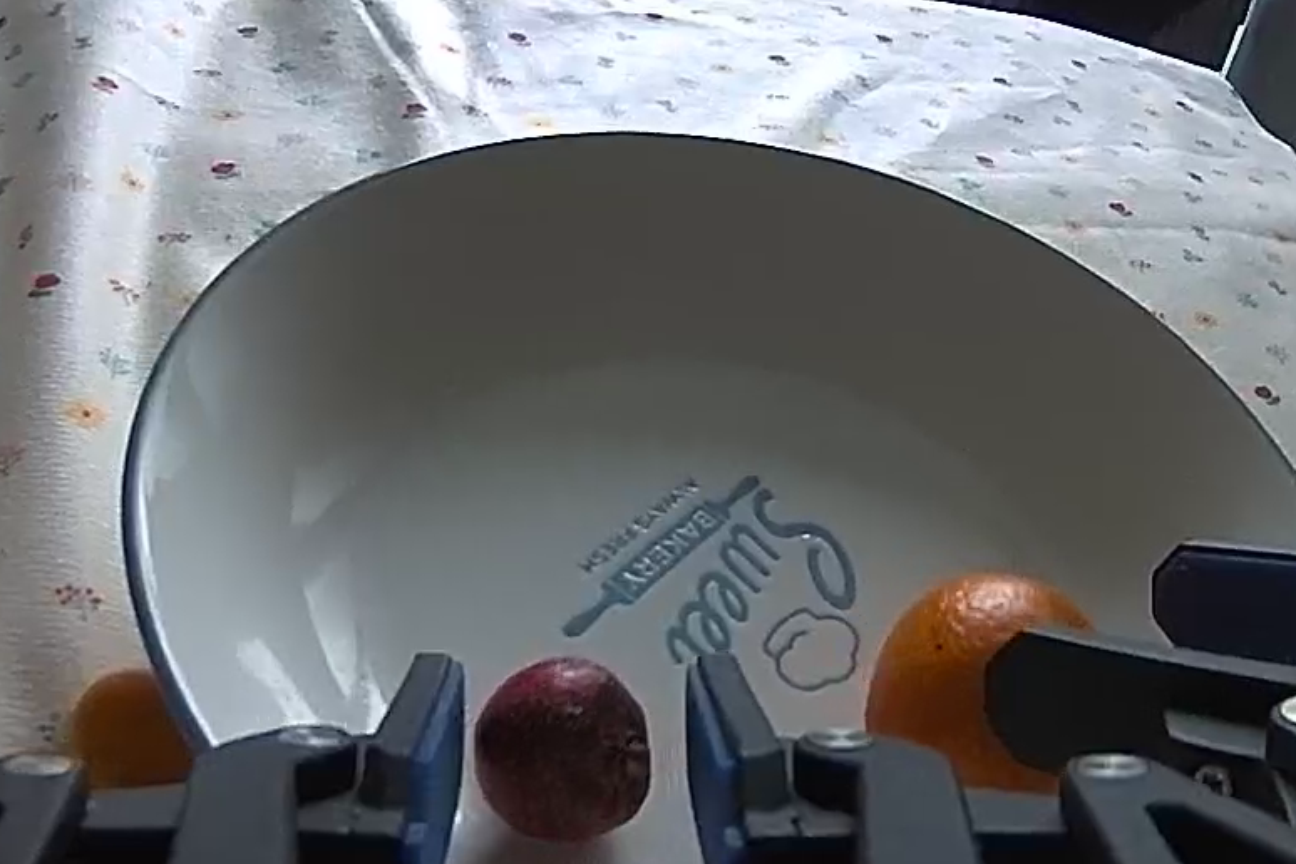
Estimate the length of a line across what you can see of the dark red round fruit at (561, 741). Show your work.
Physical size ≈ 2.6 cm
Edges: (561, 657), (561, 841)
Size in pixels = 841 - 657 = 184 px
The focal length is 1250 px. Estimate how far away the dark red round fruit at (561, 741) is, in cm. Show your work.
Distance = focal length · physical size / size in pixels = 1250 · 2.6 / 184 = 17.7 cm
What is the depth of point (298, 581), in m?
0.190
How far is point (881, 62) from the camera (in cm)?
42.4
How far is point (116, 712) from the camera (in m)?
0.165
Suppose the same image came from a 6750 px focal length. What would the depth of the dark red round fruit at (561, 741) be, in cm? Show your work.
Distance = focal length · physical size / size in pixels = 6750 · 2.6 / 184 = 95.4 cm
